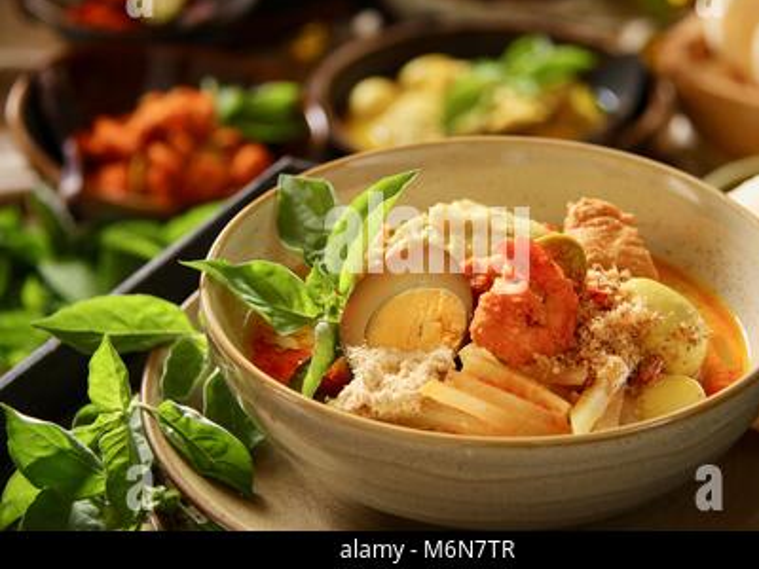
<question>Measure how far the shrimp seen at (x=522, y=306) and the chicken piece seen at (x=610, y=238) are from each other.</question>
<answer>6 cm</answer>
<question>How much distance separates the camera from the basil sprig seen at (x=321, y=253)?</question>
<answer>59 cm</answer>
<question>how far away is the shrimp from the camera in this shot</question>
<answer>54 cm</answer>
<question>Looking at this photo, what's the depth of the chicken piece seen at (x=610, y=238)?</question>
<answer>59 cm</answer>
